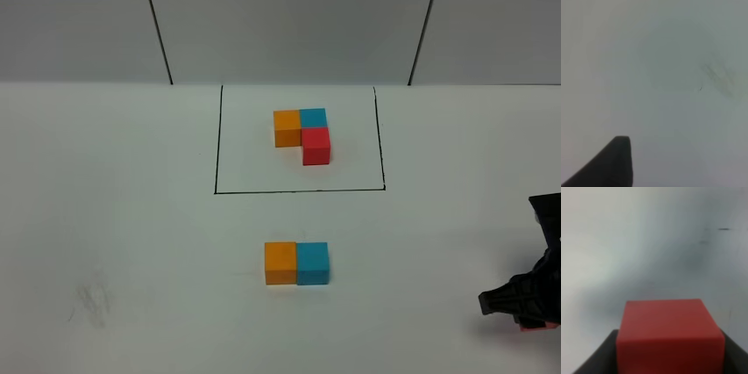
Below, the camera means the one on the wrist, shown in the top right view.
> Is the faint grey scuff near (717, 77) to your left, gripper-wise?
no
